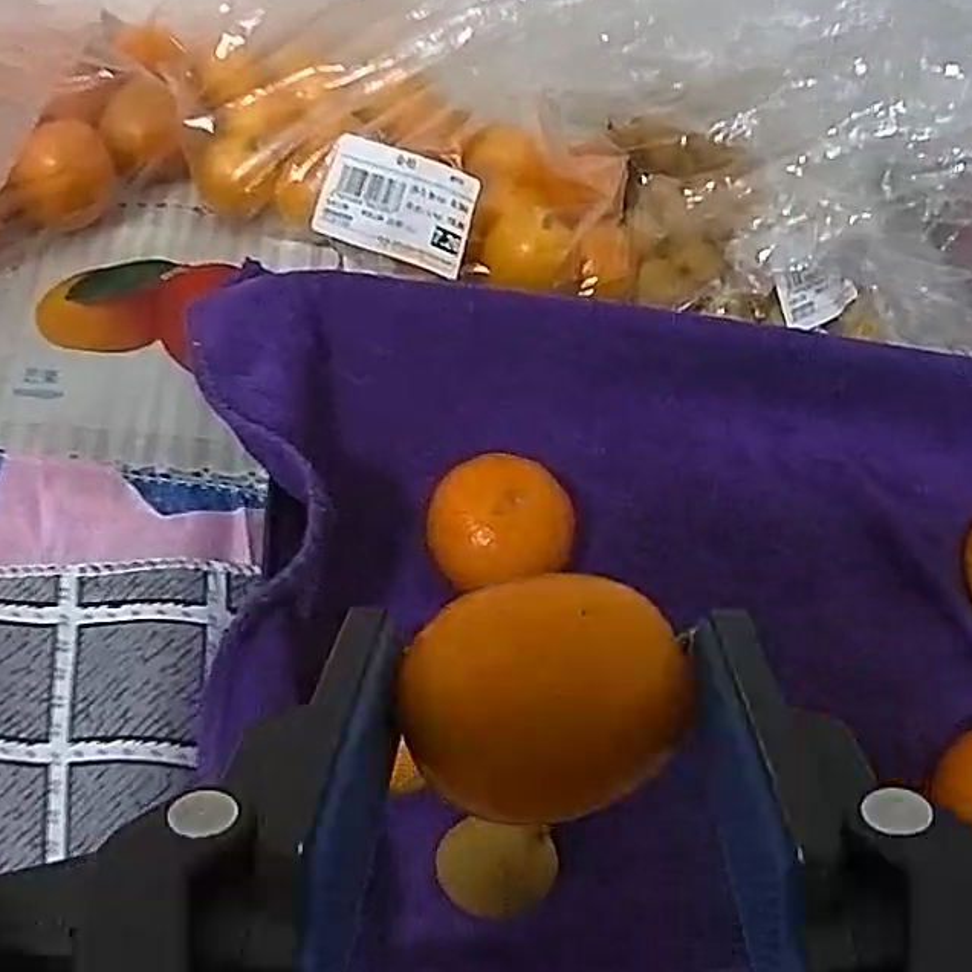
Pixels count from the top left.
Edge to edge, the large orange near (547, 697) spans 3.4 cm.
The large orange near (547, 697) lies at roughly 9.9 cm from the camera.
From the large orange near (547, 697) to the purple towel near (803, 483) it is 23.9 cm.
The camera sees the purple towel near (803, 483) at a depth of 32.1 cm.
